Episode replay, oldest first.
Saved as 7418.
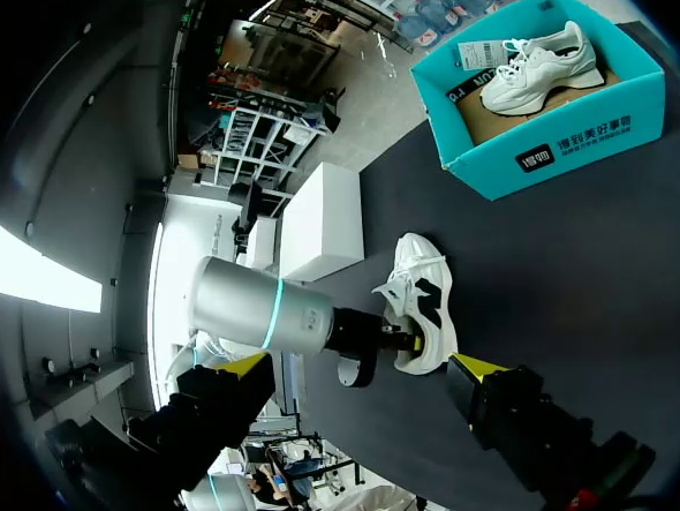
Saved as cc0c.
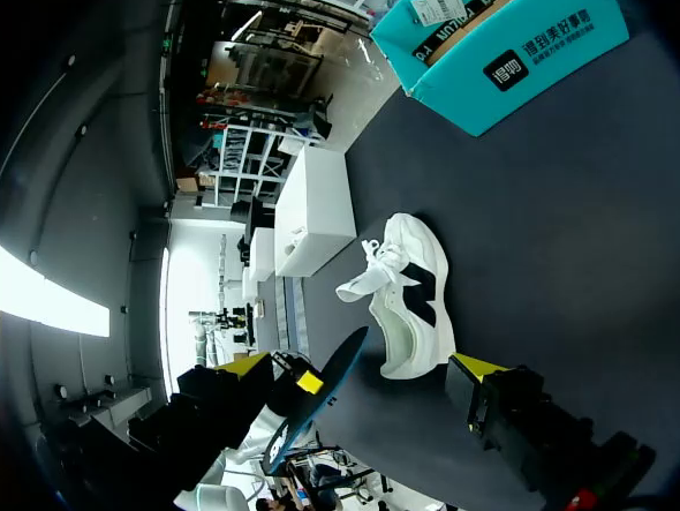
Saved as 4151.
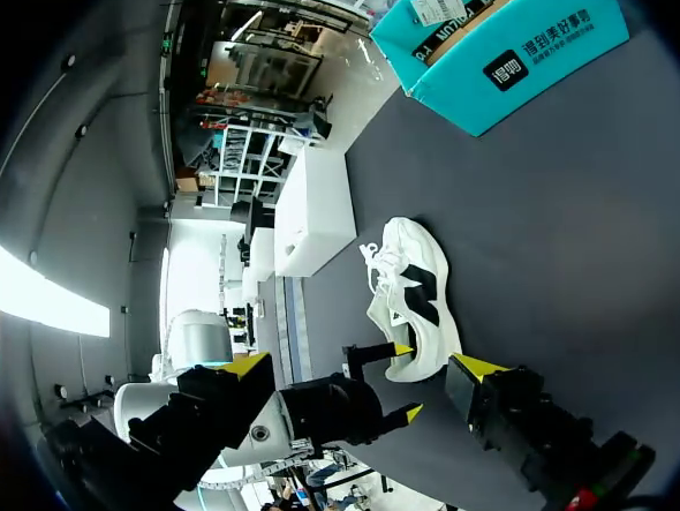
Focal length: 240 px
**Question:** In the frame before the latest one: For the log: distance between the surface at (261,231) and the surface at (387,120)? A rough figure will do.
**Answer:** 133 centimeters

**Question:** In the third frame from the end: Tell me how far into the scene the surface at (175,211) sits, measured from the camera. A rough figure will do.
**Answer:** 416 centimeters

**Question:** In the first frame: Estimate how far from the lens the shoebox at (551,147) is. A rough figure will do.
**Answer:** 21 centimeters

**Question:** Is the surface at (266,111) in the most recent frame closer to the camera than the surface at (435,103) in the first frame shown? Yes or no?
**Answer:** no

